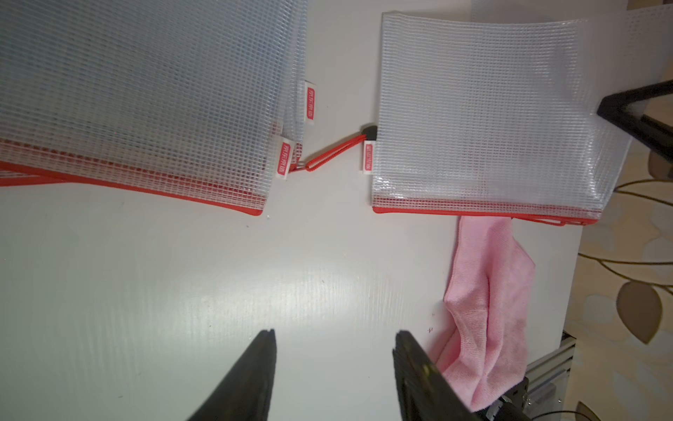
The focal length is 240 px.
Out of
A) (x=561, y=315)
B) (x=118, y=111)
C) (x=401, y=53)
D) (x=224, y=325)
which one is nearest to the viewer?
(x=118, y=111)

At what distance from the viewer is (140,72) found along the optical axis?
5.81 inches

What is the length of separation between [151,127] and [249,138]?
2.41 inches

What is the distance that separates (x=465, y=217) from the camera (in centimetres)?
29.8

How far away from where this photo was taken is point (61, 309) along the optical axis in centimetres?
15.2

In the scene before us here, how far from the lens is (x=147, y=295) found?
17.2 cm

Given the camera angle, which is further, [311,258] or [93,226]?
[311,258]

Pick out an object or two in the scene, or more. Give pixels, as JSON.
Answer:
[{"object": "red pull cord", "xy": [335, 153]}]

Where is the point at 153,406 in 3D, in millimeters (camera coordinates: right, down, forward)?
(-144, 146, 185)

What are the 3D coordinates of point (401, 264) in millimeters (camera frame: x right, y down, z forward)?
(77, 60, 273)

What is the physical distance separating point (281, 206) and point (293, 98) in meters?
0.084

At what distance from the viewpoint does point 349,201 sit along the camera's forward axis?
230 millimetres

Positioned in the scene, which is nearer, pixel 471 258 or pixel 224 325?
pixel 224 325

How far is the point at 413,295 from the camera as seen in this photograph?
0.949ft

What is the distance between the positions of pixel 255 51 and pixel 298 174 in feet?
0.298

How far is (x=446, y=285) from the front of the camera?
0.312 metres

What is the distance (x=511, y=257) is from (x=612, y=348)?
41.5cm

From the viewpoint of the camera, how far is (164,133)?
0.158 m
